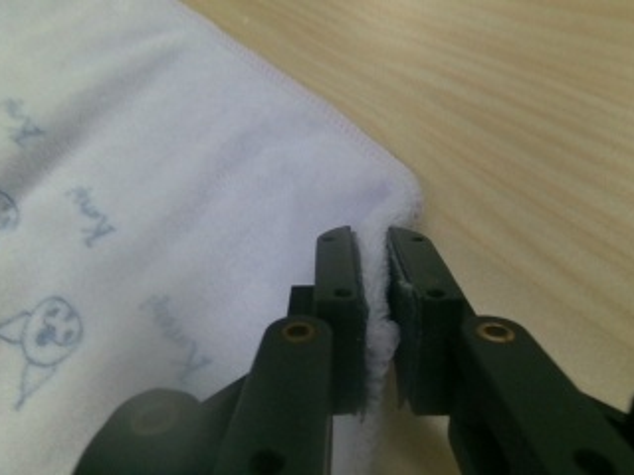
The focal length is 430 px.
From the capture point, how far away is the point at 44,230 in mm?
127

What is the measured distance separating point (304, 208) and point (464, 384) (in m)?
0.06

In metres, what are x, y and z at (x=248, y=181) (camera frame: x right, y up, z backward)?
(-0.020, 0.017, -0.127)

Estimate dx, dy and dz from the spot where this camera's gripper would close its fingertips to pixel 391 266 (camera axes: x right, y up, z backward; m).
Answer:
(0.003, 0.002, 0.020)

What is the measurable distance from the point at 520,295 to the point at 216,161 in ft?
0.31

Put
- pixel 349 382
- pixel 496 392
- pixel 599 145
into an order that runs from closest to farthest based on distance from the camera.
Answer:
pixel 496 392 → pixel 349 382 → pixel 599 145

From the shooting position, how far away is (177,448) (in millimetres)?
50

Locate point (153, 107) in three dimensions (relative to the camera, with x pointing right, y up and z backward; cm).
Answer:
(-5.8, 4.6, -15.6)

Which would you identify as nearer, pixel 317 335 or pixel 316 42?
pixel 317 335

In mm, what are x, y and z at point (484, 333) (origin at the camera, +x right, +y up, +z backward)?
(27, -15, -68)

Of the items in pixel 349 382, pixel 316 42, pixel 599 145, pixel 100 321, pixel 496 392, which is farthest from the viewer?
pixel 316 42

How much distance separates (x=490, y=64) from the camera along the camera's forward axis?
0.484 ft

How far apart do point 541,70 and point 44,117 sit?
17.5 cm

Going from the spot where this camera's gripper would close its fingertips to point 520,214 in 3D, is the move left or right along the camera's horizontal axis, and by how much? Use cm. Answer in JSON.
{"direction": "right", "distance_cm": 4.5}

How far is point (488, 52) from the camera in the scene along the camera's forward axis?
0.15m

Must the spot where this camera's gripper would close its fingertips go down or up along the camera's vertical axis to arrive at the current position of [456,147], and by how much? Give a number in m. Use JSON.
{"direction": "up", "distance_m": 0.037}

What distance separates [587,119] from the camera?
0.13 m

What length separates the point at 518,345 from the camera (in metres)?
0.06

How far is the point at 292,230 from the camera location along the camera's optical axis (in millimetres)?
113

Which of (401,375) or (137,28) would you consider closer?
(401,375)

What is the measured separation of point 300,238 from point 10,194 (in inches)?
3.91

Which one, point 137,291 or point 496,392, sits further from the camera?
point 137,291

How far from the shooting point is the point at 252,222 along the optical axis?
0.12 meters

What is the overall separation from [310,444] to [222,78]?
0.14 m

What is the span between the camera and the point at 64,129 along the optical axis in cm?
15.3

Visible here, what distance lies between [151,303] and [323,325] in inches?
2.24

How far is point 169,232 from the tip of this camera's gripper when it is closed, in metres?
0.06
